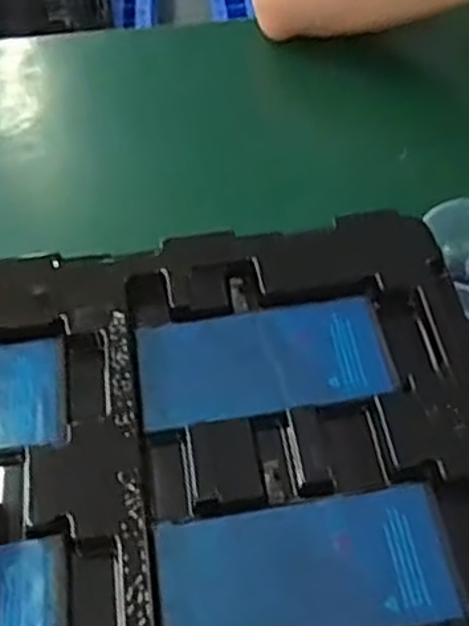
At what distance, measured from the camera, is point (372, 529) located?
0.267m

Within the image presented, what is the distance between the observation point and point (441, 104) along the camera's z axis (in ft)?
2.058

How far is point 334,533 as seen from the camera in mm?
267

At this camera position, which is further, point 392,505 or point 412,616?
point 392,505

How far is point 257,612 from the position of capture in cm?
25.2

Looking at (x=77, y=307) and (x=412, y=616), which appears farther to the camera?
(x=77, y=307)

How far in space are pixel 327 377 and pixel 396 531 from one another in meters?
0.066

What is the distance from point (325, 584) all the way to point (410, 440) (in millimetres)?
66

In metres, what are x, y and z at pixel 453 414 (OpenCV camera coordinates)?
(0.081, 0.038, 0.293)

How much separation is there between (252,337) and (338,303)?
3.9cm

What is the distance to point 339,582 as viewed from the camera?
25.6 cm

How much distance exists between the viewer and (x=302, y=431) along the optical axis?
0.291m

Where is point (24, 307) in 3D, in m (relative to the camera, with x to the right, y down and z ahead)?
(-0.084, -0.002, 0.329)

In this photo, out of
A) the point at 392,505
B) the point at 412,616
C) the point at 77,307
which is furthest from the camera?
the point at 77,307

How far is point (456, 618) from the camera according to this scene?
245 mm

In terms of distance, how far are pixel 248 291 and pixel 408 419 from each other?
0.281ft

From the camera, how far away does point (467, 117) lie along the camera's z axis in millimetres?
624

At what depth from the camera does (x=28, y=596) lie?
0.257 m

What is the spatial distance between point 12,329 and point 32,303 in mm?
14

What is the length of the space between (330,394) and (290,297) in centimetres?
5.1

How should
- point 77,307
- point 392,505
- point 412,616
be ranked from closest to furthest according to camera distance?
point 412,616
point 392,505
point 77,307

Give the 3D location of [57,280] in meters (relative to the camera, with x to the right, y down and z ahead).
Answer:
(-0.073, -0.013, 0.339)
